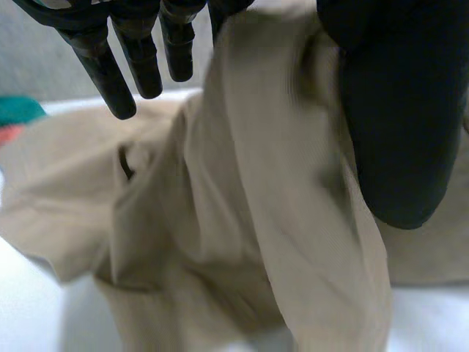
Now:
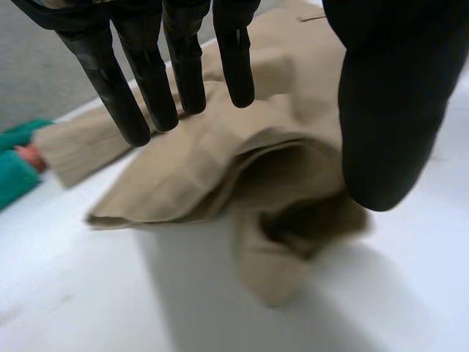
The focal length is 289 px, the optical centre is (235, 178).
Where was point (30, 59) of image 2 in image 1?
[45, 43]
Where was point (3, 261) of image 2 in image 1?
out of view
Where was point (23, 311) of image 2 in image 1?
out of view
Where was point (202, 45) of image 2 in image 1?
hidden
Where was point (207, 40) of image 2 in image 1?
hidden
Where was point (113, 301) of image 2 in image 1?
out of view
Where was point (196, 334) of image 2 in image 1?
out of view
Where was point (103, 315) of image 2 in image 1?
out of view
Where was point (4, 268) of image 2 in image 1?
out of view
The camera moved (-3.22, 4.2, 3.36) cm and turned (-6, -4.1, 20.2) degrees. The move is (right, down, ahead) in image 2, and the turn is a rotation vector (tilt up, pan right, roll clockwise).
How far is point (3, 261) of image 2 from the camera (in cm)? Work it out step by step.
Match in image 1: out of view, so can't triangulate
Depth by eye ≈ 22.9 cm
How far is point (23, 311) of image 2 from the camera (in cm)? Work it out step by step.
Match in image 1: out of view, so can't triangulate
Depth by eye ≈ 17.8 cm
